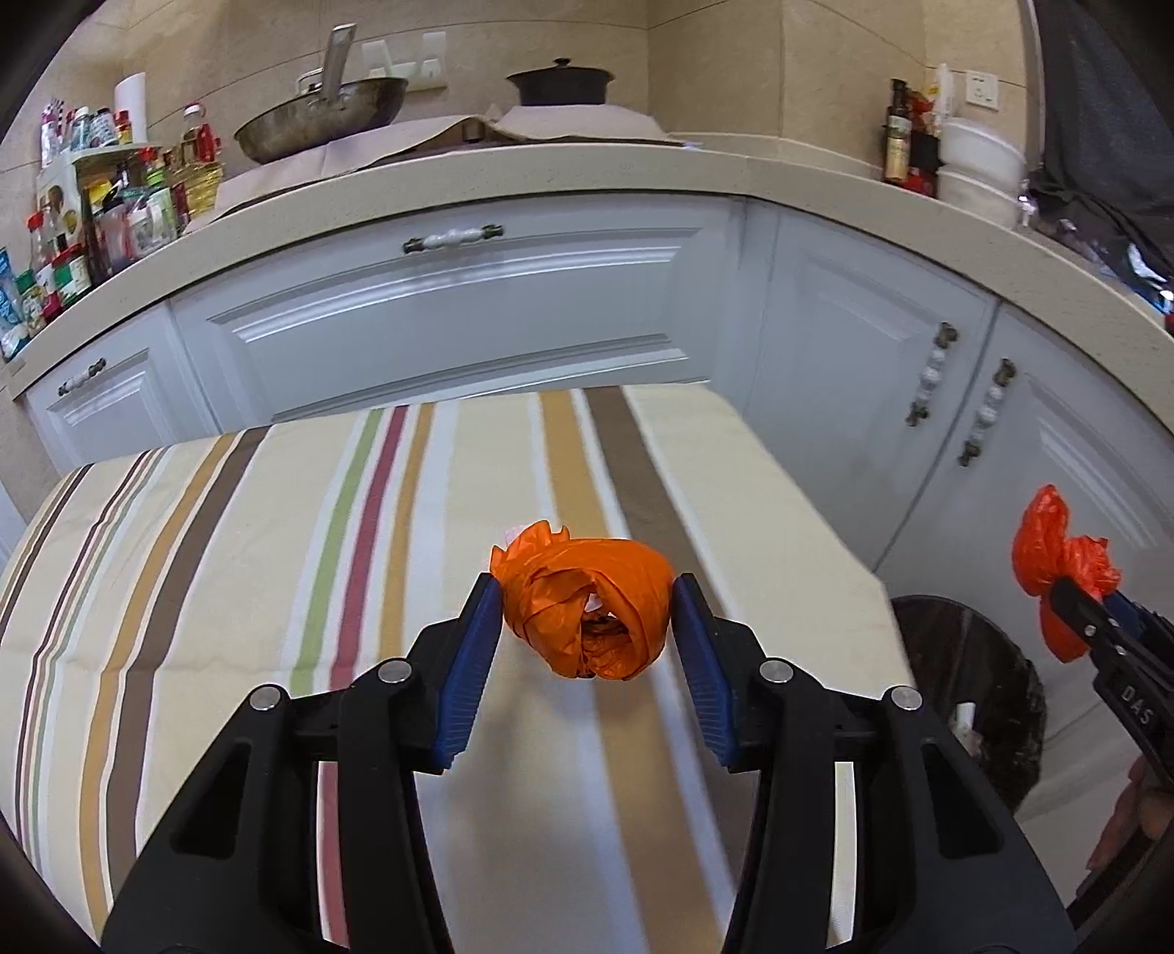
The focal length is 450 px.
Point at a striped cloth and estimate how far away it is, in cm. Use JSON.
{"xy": [523, 826], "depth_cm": 11.7}
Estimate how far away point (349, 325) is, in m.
0.480
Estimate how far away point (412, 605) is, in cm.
18.7
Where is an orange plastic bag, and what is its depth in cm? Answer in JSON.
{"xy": [548, 574], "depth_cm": 10.5}
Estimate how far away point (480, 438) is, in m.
0.284
